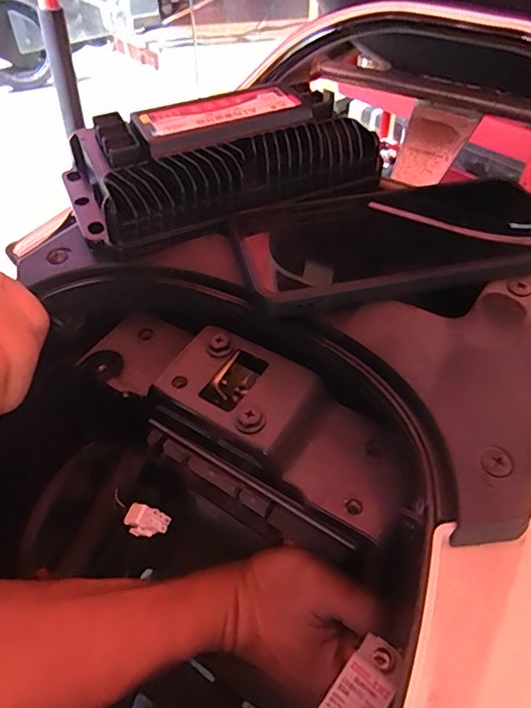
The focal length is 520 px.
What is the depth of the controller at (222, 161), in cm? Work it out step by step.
Endpoints: (74, 215), (375, 134)
Actual size: about 17.2 cm
Size in the image = sqrt((375 - 74)^2 + (215 - 134)^2) = 312 px
Depth = focal length * actual size / size in the image = 520 * 17.2 / 312 = 28.7 cm
